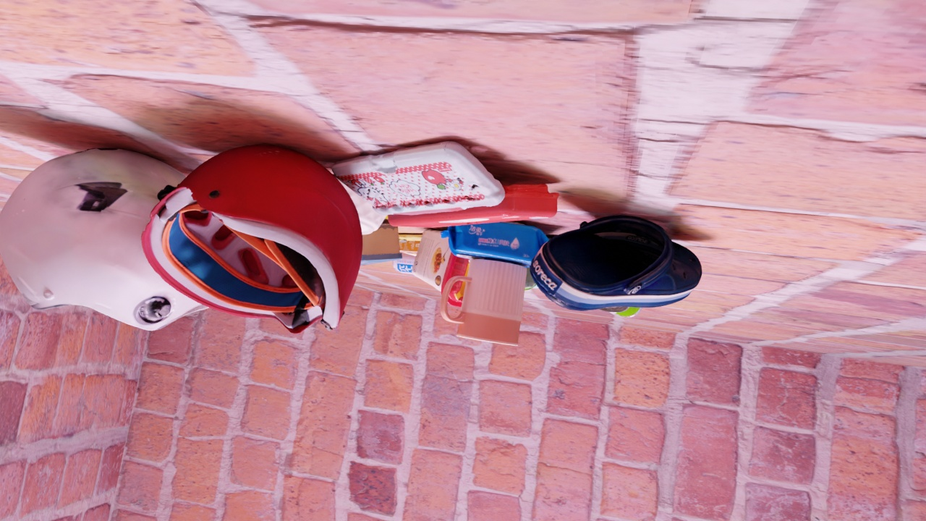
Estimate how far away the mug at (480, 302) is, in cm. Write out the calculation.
Edges: (483, 259), (483, 341)
Actual size ~ 11.0 cm
Apparent size = 341 - 259 = 82 px
Focal length ~ 660 px
Depth = focal length * actual size / apparent size = 660 * 11.0 / 82 = 88.5 cm
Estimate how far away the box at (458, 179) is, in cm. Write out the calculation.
Edges: (360, 209), (556, 193)
Actual size ~ 19.5 cm
Apparent size = sqrt((556 - 360)**2 + (209 - 193)**2) = 197 px
Depth = focal length * actual size / apparent size = 660 * 19.5 / 197 = 65.3 cm
